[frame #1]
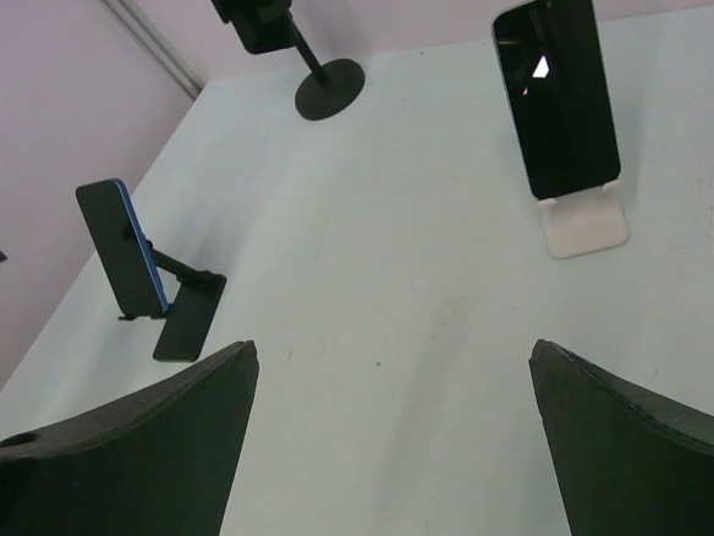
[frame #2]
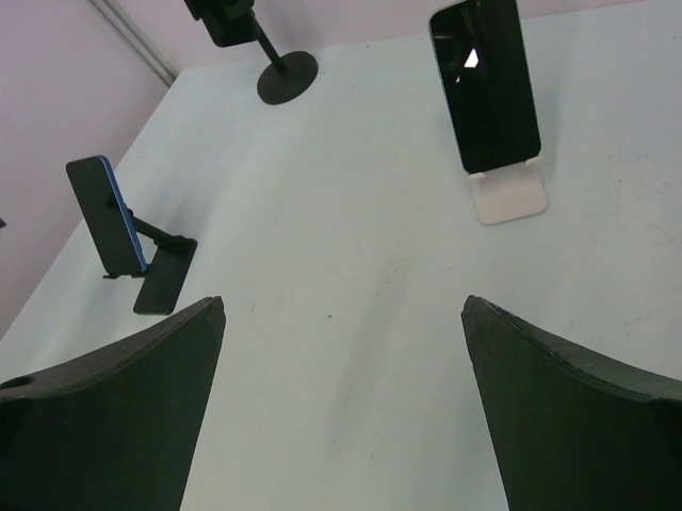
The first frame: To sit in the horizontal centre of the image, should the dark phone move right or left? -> left
